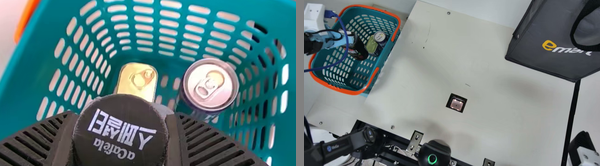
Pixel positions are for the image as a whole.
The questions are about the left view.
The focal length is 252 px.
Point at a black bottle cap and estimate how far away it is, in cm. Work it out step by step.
Location: (121, 161)
Edge pixels: (73, 141), (167, 141)
Apparent size = 167 - 73 = 94 px
Actual size ~ 3.8 cm
Distance from the camera = focal length * actual size / apparent size = 252 * 3.8 / 94 = 10.2 cm
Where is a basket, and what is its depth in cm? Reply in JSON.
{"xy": [6, 109], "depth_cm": 21.1}
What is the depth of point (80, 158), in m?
0.10
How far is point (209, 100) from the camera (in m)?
0.25
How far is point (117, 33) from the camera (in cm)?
36.2
